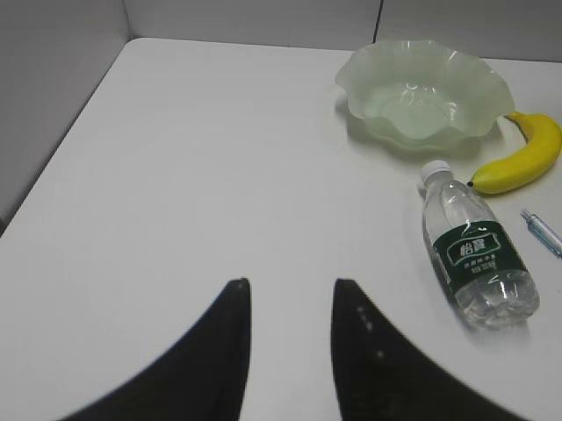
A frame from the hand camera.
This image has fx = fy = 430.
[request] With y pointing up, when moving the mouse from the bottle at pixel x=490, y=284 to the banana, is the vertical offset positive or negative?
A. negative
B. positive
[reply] B. positive
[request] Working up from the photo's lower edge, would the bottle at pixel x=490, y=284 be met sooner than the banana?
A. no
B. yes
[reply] B. yes
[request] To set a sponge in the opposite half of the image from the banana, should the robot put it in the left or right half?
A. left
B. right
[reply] A. left
